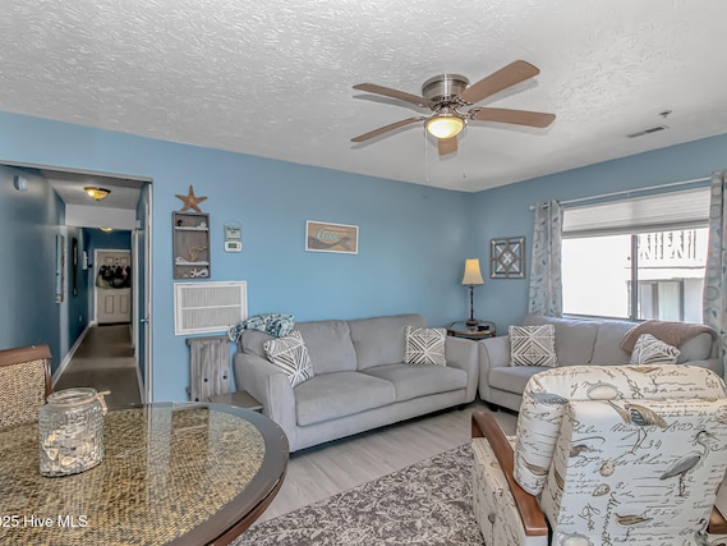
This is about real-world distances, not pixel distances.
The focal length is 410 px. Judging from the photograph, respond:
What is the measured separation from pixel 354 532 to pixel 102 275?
10.5 m

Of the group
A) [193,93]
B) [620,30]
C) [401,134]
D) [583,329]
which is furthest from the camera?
[583,329]

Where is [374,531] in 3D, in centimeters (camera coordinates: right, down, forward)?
(6, 139, 218)

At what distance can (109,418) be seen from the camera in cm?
161

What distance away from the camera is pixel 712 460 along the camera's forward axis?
1.22 metres

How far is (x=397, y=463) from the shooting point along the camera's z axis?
116 inches

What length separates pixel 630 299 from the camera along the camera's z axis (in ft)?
12.8

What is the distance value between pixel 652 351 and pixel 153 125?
4.09 m

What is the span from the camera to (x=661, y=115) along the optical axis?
2785mm

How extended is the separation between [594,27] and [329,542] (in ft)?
9.20

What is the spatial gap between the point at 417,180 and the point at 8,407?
13.5ft

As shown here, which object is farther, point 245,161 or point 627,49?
point 245,161

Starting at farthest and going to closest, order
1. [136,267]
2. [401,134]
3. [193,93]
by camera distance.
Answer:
[136,267] → [401,134] → [193,93]

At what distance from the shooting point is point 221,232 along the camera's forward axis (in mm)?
3686

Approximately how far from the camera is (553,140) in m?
3.31

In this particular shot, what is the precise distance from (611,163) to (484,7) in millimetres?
2951

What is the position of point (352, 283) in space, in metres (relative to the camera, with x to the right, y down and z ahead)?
(-0.12, 0.11, 4.49)

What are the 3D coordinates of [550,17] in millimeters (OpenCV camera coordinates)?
(814, -1112, 1733)

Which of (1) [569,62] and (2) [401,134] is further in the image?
(2) [401,134]

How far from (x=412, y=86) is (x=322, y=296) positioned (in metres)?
2.42

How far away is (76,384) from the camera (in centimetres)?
519

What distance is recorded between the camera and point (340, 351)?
394 cm

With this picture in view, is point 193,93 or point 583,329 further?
point 583,329
